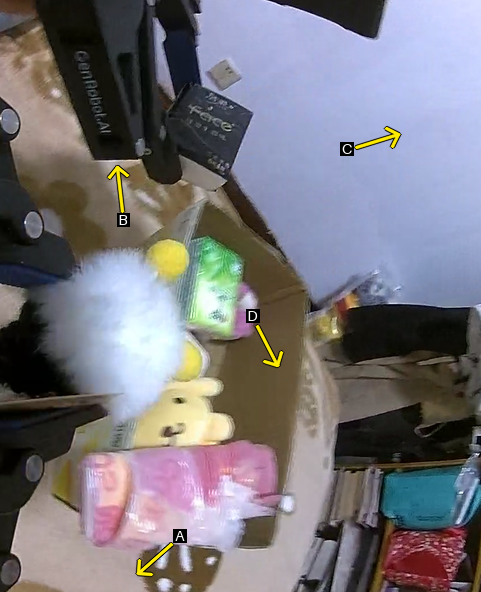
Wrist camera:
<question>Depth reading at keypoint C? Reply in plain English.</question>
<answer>Roughly 0.946 m from the viewpoint.</answer>
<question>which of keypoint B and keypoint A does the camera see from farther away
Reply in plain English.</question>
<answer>keypoint B</answer>
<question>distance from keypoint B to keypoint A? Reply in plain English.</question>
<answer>The distance is about 0.413 m.</answer>
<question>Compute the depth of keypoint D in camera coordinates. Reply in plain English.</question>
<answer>I'd say 0.320 m.</answer>
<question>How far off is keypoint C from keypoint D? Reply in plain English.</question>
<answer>Somewhere around 0.970 m.</answer>
